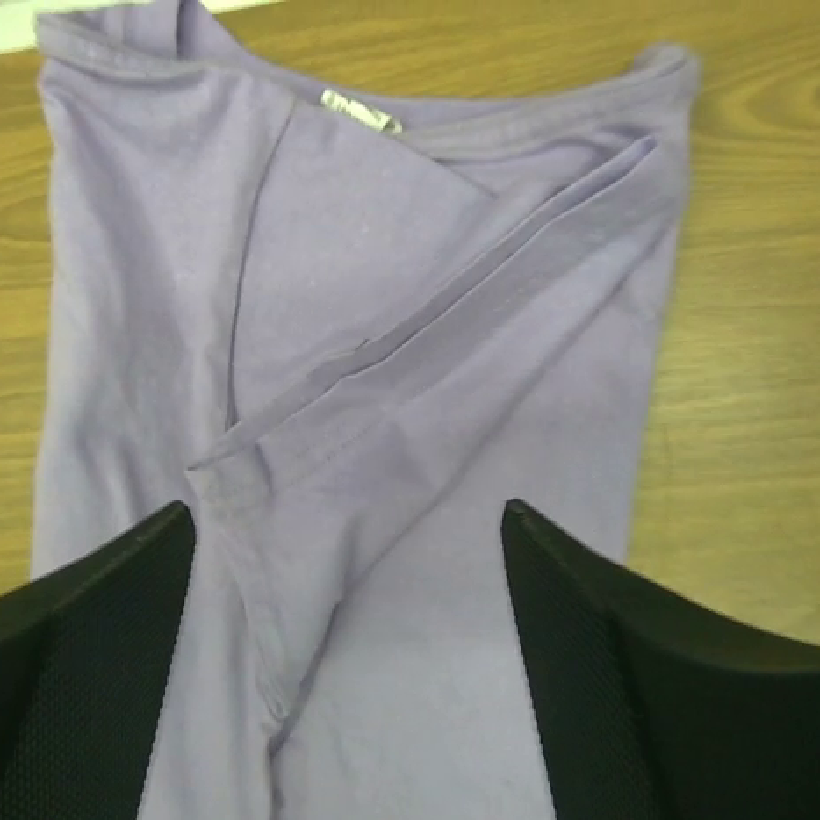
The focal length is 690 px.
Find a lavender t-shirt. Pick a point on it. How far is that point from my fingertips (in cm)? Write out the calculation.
Where the fingertips would meet: pixel (343, 516), depth: about 14.9 cm
Lavender t-shirt: pixel (353, 316), depth: about 24.8 cm
Forward = object depth - fingertip depth = 24.8 - 14.9 = 9.9 cm
Right of the fingertips: about 0.0 cm
Down from the fingertips: about -5.8 cm
Distance = sqrt(forward^2 + right^2 + down^2) = sqrt(9.9^2 + 0.0^2 + (-5.8)^2) = 11.5 cm
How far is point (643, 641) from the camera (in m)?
0.075
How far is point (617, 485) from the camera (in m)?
0.236
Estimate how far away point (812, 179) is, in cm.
21.9
